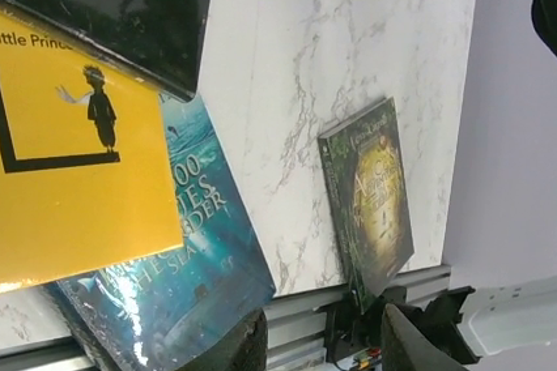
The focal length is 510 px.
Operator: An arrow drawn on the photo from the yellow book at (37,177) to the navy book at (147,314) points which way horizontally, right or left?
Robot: Right
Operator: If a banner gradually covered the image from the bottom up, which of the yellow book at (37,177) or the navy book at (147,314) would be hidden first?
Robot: The navy book
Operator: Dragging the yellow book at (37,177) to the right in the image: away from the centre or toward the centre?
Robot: Toward the centre
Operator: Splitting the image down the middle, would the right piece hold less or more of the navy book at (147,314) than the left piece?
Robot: Less
